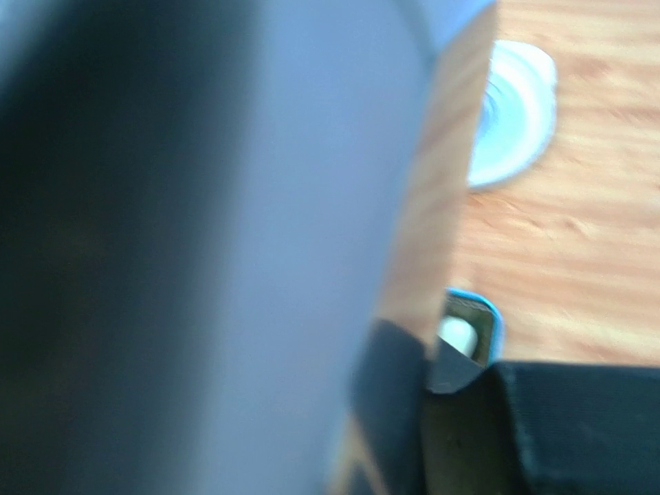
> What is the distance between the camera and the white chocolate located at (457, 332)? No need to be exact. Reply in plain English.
In this image, the depth of the white chocolate located at (457, 332) is roughly 35 centimetres.
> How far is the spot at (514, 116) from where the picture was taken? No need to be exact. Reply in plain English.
In this image, the depth of the spot at (514, 116) is roughly 44 centimetres.
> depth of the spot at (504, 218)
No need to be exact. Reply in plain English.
The image puts the spot at (504, 218) at a depth of 41 centimetres.
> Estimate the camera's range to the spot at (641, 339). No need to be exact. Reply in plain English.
The z-distance from the camera to the spot at (641, 339) is 35 centimetres.
